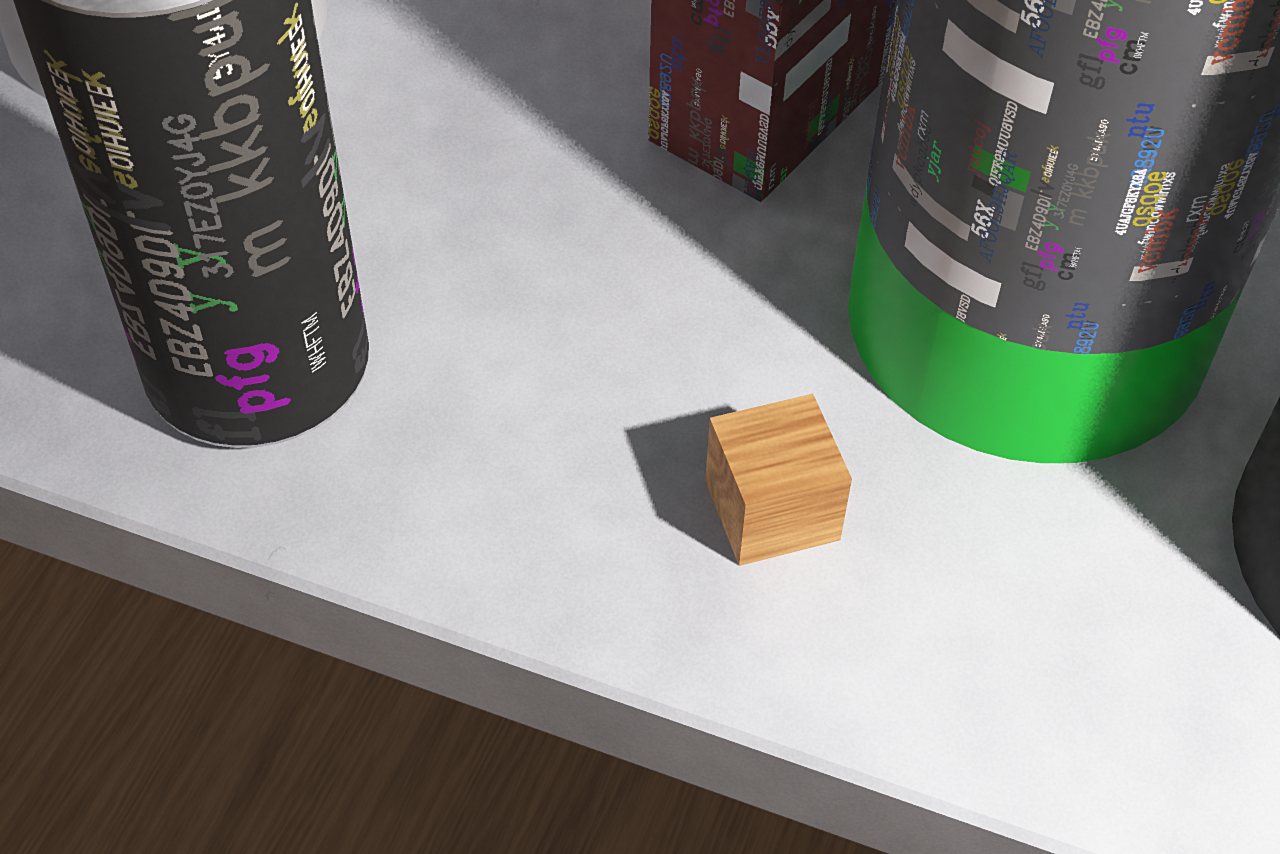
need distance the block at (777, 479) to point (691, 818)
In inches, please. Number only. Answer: 27.6
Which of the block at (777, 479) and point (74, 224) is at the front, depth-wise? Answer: block at (777, 479)
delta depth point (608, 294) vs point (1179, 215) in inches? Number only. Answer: 3.7
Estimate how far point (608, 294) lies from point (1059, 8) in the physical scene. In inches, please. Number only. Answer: 6.2
